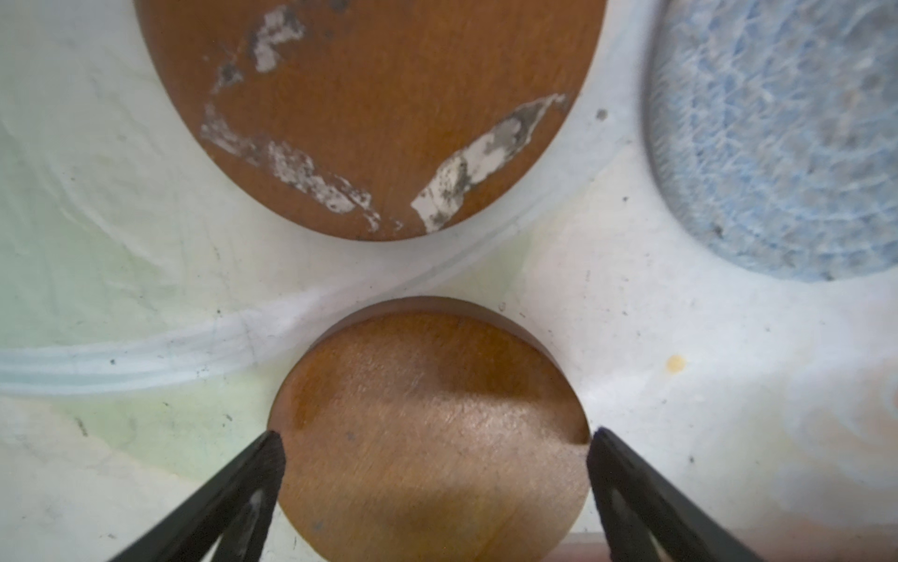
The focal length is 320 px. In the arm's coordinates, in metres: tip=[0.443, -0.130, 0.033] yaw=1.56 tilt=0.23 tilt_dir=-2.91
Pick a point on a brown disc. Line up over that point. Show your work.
Brown disc: at (428, 420)
Where the gripper would land: (436, 429)
Gap right in the image: about -0.002 m
Gap up in the image: about 0.003 m
Image right, in the arm's axes = (cos(yaw), sin(yaw)) = (cos(1.56), sin(1.56)) = (0.011, 1.000)
Image up, in the arm's axes = (-sin(yaw), cos(yaw)) = (-1.000, 0.011)
Move = gap right * image right + gap up * image up = -0.002 * (0.011, 1.000) + 0.003 * (-1.000, 0.011) = (-0.003, -0.002) m
Target = tip + move = (0.443, -0.130) + (-0.003, -0.002) = (0.440, -0.132) m
Length of the move = sqrt((-0.003)^2 + (-0.002)^2) = 0.004 m
Lined up before moving (within 0.02 m)? 0.004 < 0.02, so yes
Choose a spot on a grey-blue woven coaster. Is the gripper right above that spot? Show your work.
Grey-blue woven coaster: at (774, 90)
Where the gripper would land: (436, 429)
Gap right in the image: about 0.083 m
Gap up in the image: about 0.093 m
Image right, in the arm's axes = (cos(yaw), sin(yaw)) = (cos(1.56), sin(1.56)) = (0.011, 1.000)
Image up, in the arm's axes = (-sin(yaw), cos(yaw)) = (-1.000, 0.011)
Move = gap right * image right + gap up * image up = 0.083 * (0.011, 1.000) + 0.093 * (-1.000, 0.011) = (-0.092, 0.084) m
Target = tip + move = (0.443, -0.130) + (-0.092, 0.084) = (0.351, -0.046) m
Length of the move = sqrt((-0.092)^2 + 0.084^2) = 0.125 m
Lined up (within 0.02 m)? 0.125 >= 0.02, so no
